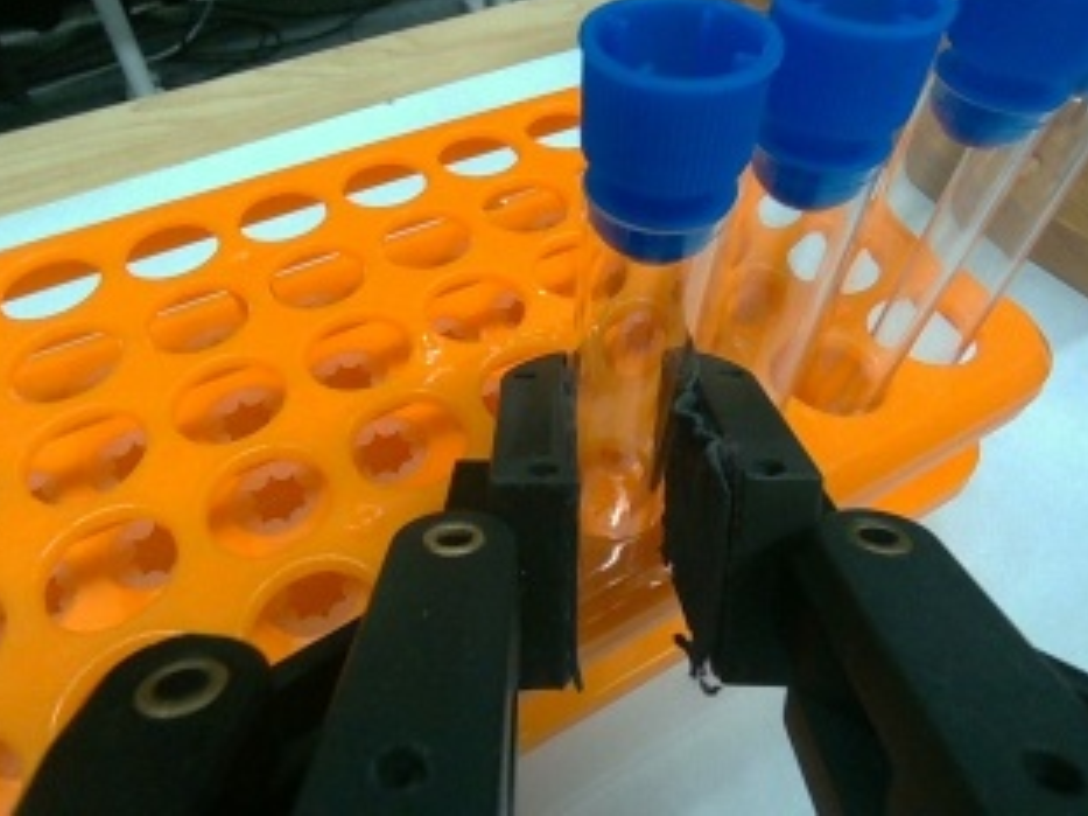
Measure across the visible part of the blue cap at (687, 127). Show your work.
Physical size ≈ 1.3 cm
Opposite edges: (582, 127), (757, 127)
Size in the image = 757 − 582 = 175 px
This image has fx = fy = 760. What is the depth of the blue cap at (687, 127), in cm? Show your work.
Distance from the camera = focal length × physical size ÷ size in the image = 760 × 1.3 ÷ 175 = 5.6 cm
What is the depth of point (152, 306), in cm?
13.9
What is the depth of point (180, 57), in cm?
162.4
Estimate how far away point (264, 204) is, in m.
0.161
